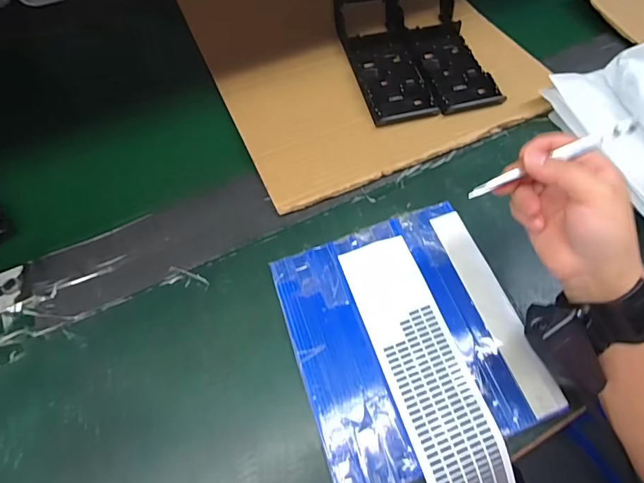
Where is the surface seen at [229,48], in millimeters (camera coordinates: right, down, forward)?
(-158, -338, 724)

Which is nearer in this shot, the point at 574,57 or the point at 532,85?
the point at 532,85

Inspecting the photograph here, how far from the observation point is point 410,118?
46.6 cm

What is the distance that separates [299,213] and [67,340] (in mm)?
228

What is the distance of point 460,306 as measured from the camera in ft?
1.20

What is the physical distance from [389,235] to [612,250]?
189 mm

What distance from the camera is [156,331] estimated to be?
379mm

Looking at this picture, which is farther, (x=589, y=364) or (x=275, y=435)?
(x=275, y=435)

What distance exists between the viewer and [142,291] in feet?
1.31

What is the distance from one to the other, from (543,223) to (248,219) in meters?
0.27

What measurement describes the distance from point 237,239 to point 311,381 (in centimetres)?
15.4

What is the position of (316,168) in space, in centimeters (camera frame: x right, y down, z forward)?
(-0.4, -7.8, 43.8)

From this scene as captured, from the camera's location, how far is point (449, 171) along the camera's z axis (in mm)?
443

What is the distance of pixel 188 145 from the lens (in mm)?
523

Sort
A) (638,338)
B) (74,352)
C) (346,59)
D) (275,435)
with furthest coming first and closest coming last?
(346,59), (74,352), (275,435), (638,338)

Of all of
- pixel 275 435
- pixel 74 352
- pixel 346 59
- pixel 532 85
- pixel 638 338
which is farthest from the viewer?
pixel 346 59

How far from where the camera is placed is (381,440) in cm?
32.3

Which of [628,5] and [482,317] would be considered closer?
[482,317]

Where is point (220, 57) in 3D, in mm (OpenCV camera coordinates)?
(-174, -323, 727)

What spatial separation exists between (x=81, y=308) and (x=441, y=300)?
32.3cm

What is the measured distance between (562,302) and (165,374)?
0.33 meters

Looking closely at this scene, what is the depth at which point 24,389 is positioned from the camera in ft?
1.21

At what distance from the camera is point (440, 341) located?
0.35m
